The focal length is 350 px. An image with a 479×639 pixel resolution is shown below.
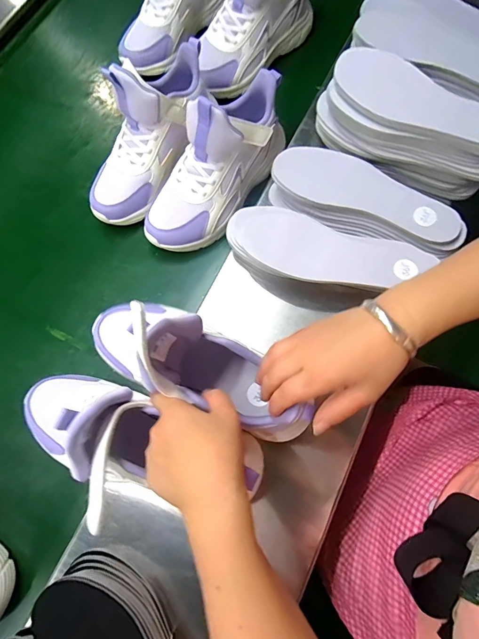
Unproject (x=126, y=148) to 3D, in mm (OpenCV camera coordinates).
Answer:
(-152, -229, 474)

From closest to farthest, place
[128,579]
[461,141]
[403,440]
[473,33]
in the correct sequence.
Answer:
[128,579] → [461,141] → [403,440] → [473,33]

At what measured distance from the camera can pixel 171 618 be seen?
35.4 cm

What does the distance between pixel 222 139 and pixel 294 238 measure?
141mm

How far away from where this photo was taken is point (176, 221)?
465mm

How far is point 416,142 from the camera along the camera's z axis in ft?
1.382

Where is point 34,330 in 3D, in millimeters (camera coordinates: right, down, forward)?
(-276, 14, 476)

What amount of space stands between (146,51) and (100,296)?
1.347ft

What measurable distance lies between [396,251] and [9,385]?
1.648ft

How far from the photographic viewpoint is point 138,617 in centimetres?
31.5

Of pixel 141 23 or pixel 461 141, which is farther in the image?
pixel 141 23

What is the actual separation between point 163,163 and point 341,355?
37.5cm

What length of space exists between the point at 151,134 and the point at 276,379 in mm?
365

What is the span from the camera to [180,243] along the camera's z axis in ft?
1.564

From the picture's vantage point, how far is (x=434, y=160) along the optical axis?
43.1cm

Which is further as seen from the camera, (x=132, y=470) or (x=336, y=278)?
(x=336, y=278)

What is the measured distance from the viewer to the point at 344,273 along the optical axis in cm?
40.6

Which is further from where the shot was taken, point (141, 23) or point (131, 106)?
point (141, 23)

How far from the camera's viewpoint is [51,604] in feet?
1.033

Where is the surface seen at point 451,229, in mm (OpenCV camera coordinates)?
(251, -106, 419)

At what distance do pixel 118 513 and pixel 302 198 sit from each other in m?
0.426

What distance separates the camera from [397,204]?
0.425m

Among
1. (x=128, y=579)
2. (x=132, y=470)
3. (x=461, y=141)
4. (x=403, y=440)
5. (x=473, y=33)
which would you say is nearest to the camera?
(x=132, y=470)
